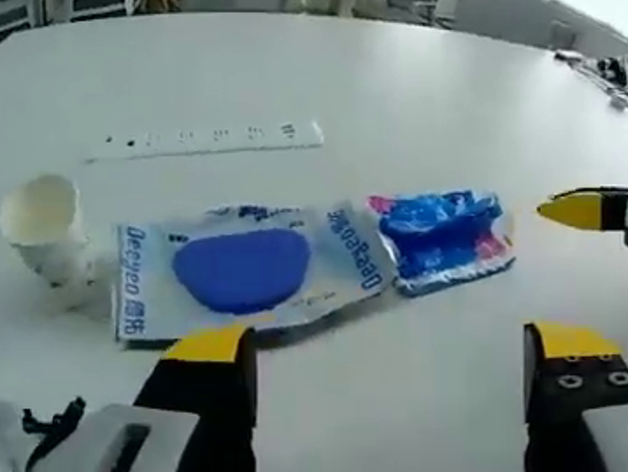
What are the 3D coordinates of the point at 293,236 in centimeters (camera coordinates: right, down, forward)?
(-1.7, 0.0, 31.0)

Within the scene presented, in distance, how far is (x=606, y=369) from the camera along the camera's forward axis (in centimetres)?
6.6

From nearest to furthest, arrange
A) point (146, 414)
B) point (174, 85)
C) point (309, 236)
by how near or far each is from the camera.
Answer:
1. point (146, 414)
2. point (309, 236)
3. point (174, 85)

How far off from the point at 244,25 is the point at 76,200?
68.3 cm

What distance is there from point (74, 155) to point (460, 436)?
0.46 metres

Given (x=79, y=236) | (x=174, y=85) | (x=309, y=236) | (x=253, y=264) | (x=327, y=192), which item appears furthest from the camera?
(x=174, y=85)

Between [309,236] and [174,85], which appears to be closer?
[309,236]

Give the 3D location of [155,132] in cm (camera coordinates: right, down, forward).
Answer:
(-19.9, -11.5, 41.2)

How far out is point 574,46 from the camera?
1.69m

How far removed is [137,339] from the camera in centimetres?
23.3

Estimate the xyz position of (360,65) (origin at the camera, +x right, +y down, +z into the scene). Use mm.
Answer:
(78, -310, 624)

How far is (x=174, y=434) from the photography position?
0.218 ft

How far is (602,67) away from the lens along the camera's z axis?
3.430 ft

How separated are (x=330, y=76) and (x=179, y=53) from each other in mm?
285

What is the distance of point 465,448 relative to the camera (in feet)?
0.68

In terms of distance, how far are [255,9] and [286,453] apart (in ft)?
4.95

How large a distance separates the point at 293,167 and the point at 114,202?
19.5 centimetres

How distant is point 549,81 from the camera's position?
0.77 meters

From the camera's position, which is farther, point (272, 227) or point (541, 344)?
point (272, 227)

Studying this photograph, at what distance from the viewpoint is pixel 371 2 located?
8.383 feet

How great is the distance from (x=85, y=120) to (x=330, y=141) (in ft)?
1.11

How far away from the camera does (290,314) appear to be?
0.26 meters
